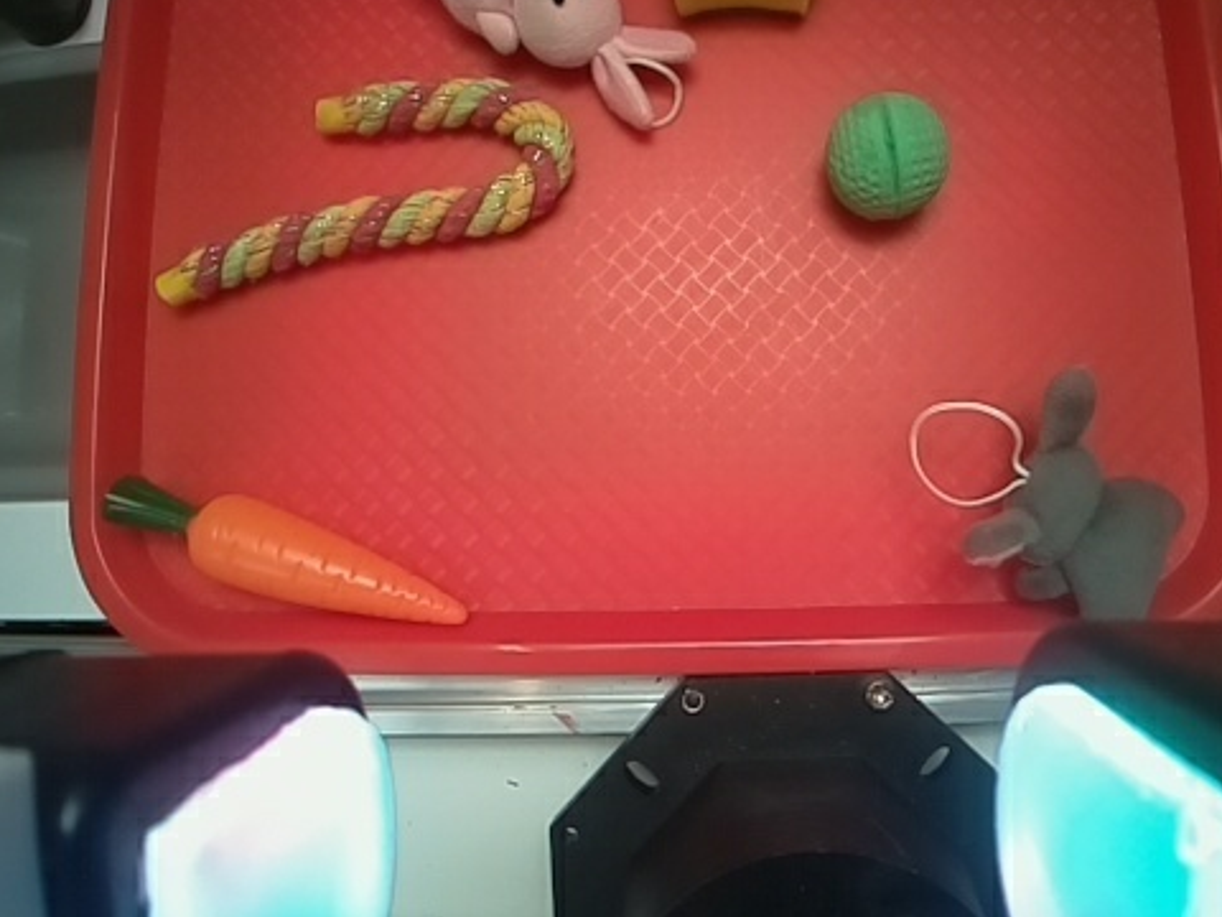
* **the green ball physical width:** 40 mm
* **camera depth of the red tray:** 294 mm
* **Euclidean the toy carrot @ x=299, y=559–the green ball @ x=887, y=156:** 237 mm
